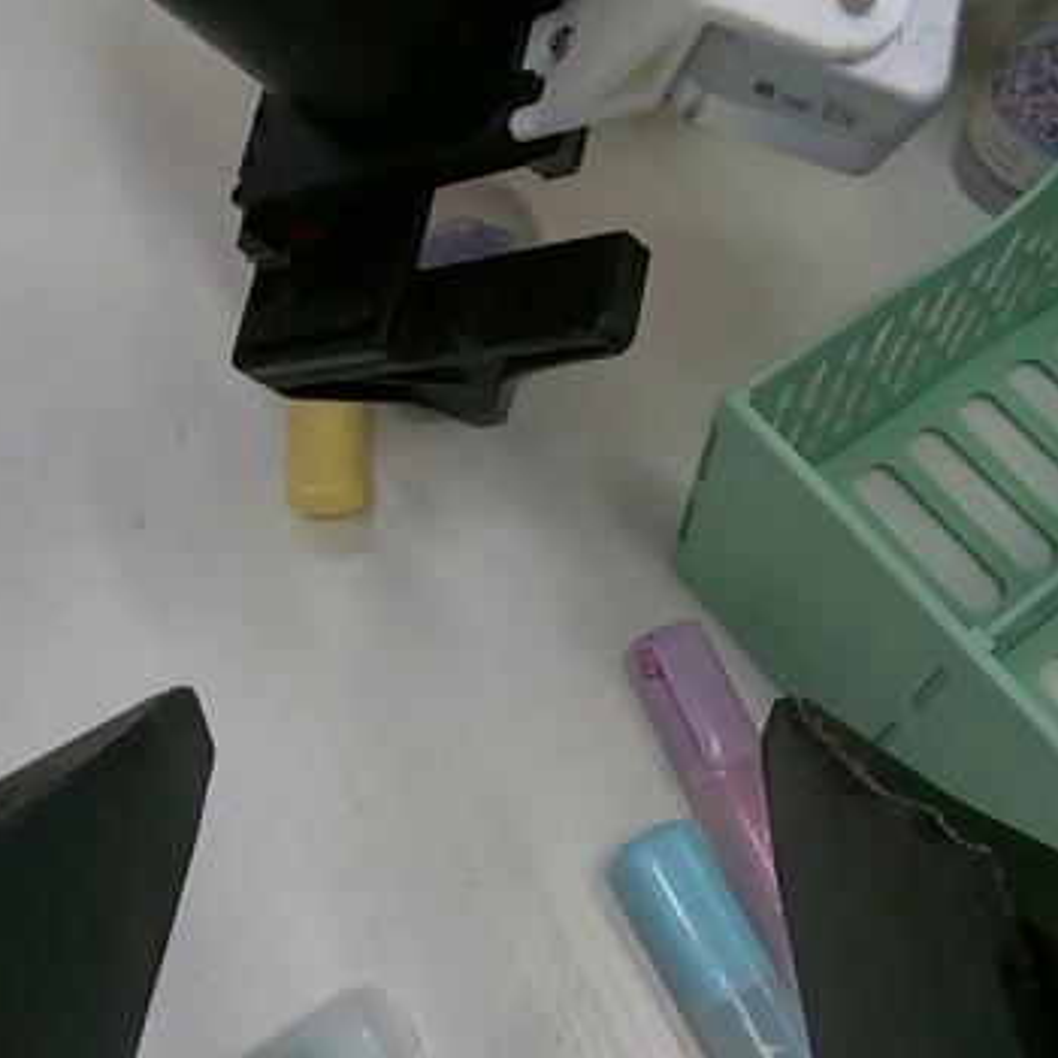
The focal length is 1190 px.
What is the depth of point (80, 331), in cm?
38.9
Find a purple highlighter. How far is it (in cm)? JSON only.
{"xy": [708, 742], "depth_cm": 32.0}
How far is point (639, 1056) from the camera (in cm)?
30.0
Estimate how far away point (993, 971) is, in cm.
7.9
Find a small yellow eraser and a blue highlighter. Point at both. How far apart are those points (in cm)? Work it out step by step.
Small yellow eraser: pixel (327, 433), depth ≈ 35.4 cm
Blue highlighter: pixel (736, 1002), depth ≈ 29.1 cm
Difference across the image ≈ 18.5 cm
Depth difference = 35.4 − 29.1 = 6.3 cm
Straight-line distance = √(difference across the image² + depth difference²) = √(18.5² + 6.3²) = 19.5 cm
